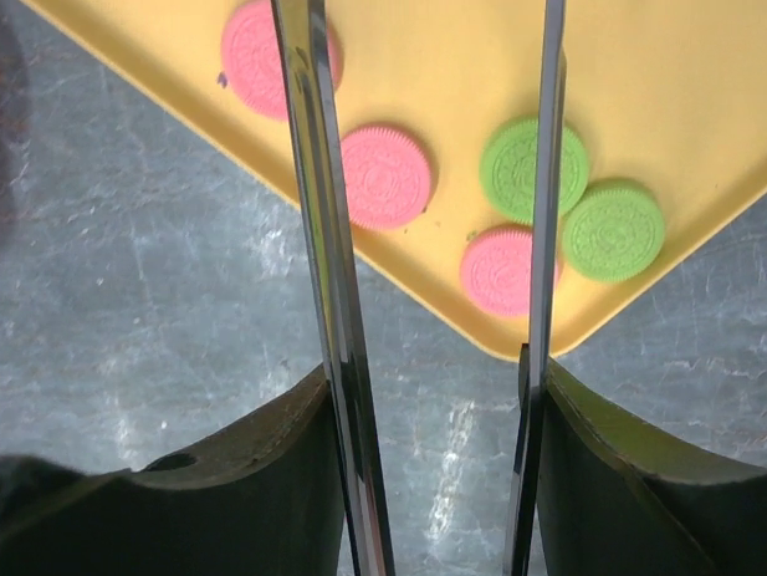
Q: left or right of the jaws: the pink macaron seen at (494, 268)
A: right
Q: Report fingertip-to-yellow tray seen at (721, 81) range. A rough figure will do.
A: approximately 159 millimeters
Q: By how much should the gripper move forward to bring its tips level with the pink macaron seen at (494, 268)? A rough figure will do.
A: approximately 82 millimeters
